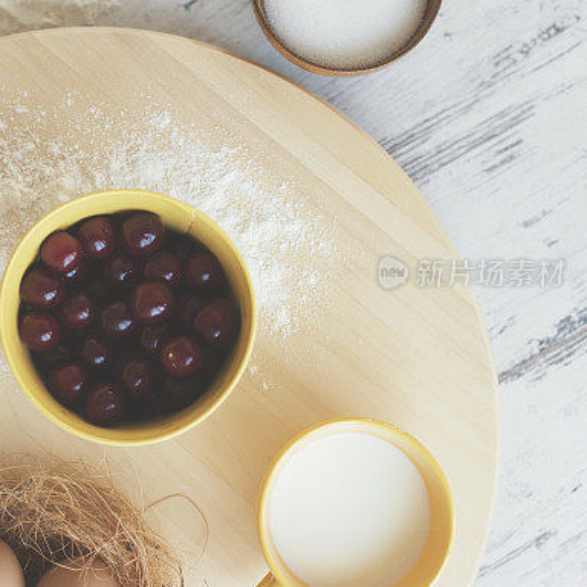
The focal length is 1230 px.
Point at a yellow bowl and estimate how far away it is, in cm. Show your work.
Location: (173, 222)
Edge pixels: (54, 418), (197, 210)
Size in pixels = sqrt((197 - 54)^2 + (418 - 210)^2) = 252 px
Actual size ≈ 10.9 cm
Distance = focal length * actual size / size in pixels = 1230 * 10.9 / 252 = 53.2 cm
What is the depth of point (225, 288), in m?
0.551
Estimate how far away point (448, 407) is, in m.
0.582
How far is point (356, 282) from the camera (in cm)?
58.2
